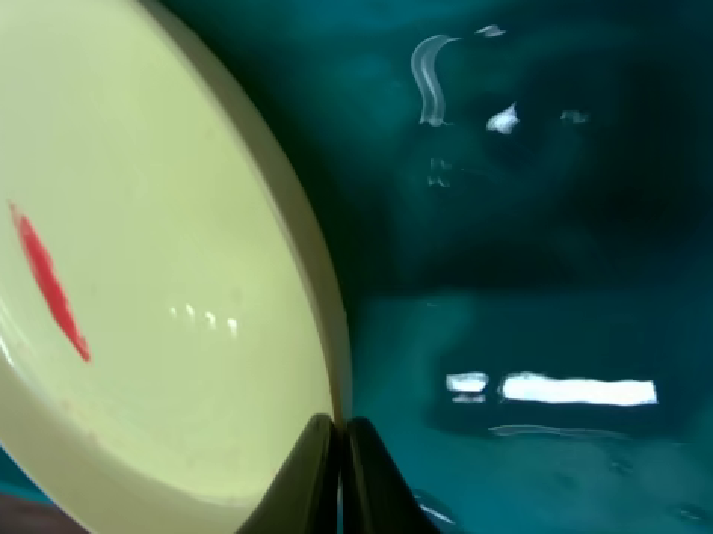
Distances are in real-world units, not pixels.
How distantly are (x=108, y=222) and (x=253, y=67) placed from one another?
6.5 centimetres

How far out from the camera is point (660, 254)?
9.4cm

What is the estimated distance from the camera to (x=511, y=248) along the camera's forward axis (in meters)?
0.105

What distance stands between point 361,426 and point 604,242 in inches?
2.31

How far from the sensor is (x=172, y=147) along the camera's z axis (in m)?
0.119

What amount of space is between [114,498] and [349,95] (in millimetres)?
156

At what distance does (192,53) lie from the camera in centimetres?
11.0

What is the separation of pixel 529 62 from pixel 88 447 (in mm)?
185

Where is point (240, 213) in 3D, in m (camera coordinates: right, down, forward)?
(-0.028, -0.013, 0.117)

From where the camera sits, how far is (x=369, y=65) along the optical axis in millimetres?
101

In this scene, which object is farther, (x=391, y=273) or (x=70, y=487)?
(x=70, y=487)

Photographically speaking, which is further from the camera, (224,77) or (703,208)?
(224,77)

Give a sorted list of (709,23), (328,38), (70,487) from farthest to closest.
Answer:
(70,487) → (328,38) → (709,23)

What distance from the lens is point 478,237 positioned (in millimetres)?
106

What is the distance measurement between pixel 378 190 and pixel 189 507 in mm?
124

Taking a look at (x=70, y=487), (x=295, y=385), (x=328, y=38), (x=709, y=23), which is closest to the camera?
(x=709, y=23)

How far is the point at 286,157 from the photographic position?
0.382ft

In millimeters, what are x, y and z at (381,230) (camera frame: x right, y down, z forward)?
(6, -9, 114)

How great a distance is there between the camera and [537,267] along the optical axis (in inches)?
4.10

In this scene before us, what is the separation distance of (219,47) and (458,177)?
0.063 m

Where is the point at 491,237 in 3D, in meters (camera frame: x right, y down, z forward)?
(0.029, -0.006, 0.105)

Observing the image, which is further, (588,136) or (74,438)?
(74,438)

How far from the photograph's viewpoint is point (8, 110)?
13.9 cm
